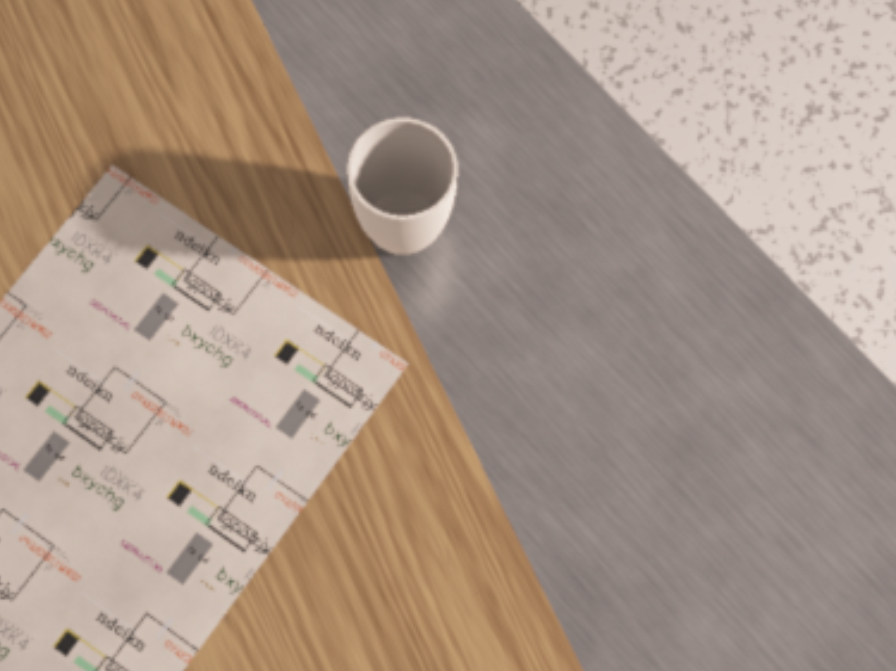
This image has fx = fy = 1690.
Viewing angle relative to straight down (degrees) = 18
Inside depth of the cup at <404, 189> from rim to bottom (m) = 0.074
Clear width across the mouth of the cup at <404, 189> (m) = 0.054
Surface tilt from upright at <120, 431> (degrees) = 90
